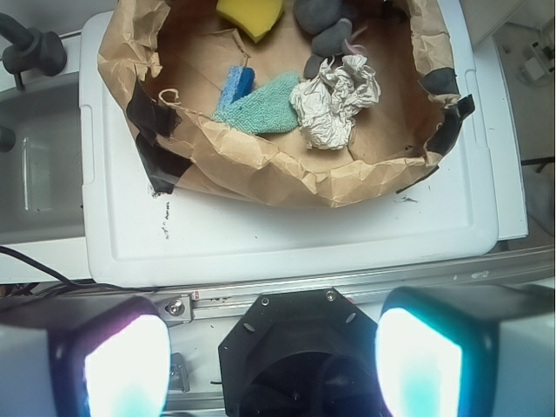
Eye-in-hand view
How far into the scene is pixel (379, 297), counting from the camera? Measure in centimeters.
about 29 cm
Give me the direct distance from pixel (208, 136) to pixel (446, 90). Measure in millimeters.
about 164 mm
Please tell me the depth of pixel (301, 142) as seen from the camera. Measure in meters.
about 0.29 m
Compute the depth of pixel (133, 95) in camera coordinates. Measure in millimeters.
about 191 mm
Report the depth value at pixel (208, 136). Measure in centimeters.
about 19 cm
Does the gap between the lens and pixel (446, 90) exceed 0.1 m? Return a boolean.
true
